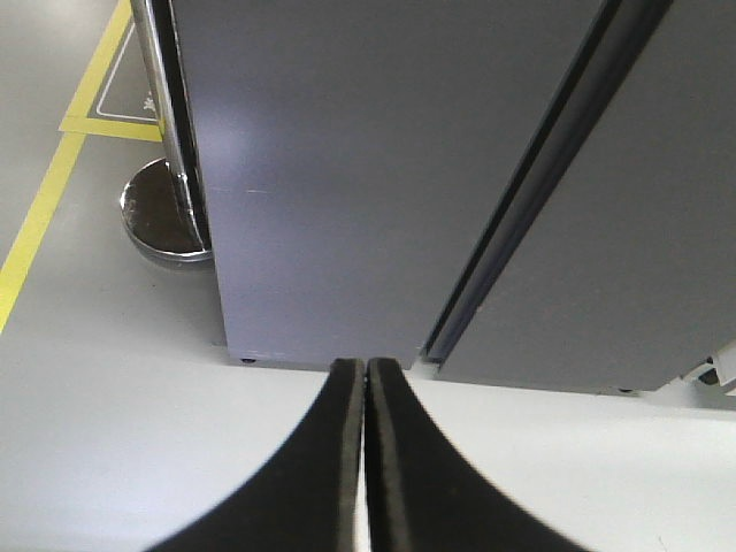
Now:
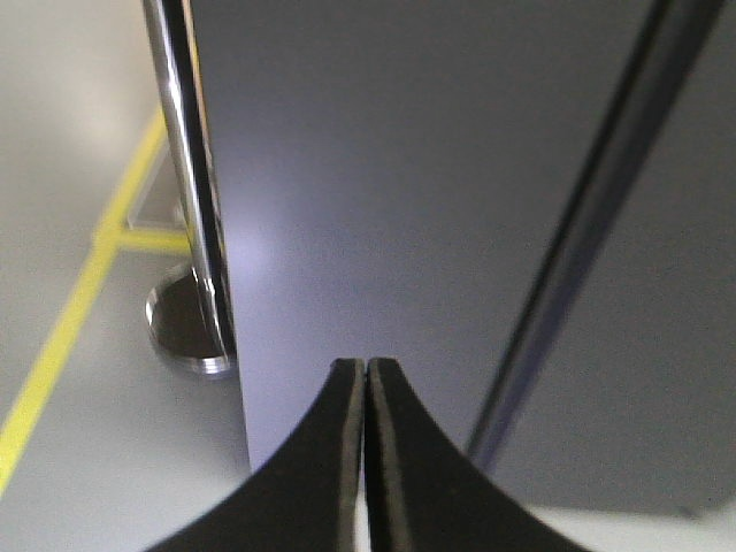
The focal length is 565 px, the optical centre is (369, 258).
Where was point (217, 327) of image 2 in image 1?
[189, 206]
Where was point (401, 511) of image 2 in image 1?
on the gripper
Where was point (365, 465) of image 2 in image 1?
on the gripper
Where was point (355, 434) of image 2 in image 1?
on the gripper
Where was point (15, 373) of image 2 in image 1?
out of view
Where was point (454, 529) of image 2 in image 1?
on the gripper
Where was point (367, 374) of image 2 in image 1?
on the gripper
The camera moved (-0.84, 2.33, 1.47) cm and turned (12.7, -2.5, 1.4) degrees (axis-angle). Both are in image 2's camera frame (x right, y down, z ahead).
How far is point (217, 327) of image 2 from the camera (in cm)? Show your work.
Same point in image 1: (189, 206)
Lens distortion: small
With the camera's turn undone = (189, 206) rotated by (-12.7, 2.5, -1.4) degrees = (215, 336)
Parallax in y = 336 − 327 = 9 px, too small to triangulate
Depth by eye ≈ 132.2 cm
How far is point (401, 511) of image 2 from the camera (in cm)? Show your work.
Same point in image 1: it moves with the camera, so can't triangulate
Depth by eye ≈ 6.6 cm
